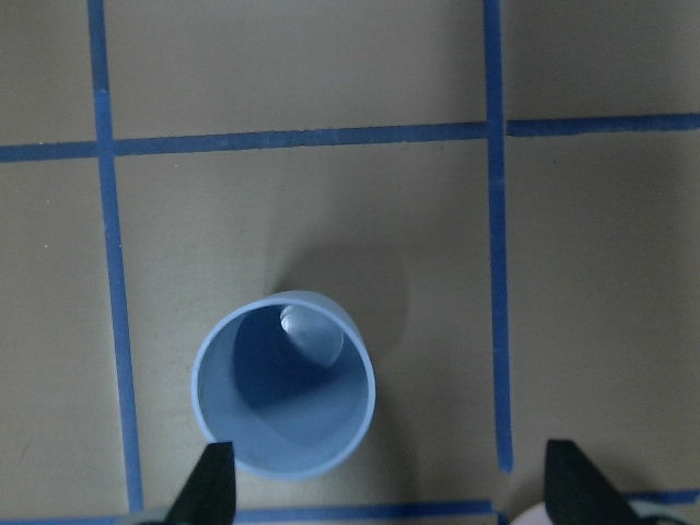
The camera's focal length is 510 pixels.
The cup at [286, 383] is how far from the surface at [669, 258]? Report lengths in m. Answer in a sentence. The distance separating the surface at [669, 258] and the cup at [286, 383] is roughly 0.249 m.
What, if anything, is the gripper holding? Nothing that can be seen.
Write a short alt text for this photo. A light blue cup on a greyish-brown surface with blue grid lines, seen from above between dark gripper fingers.
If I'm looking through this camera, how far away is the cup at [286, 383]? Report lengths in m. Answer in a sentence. The cup at [286, 383] sits 0.305 m from the camera.
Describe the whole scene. A light blue cup with something pale and shiny inside it sits on a greyish-brown surface marked with a grid of blue lines. Two dark gripper fingers show at the bottom left and bottom right. Beside the right finger, pale objects are partly visible at the bottom edge.
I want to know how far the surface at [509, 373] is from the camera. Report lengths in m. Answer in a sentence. Along the camera's viewing axis, the surface at [509, 373] is 0.321 m out.
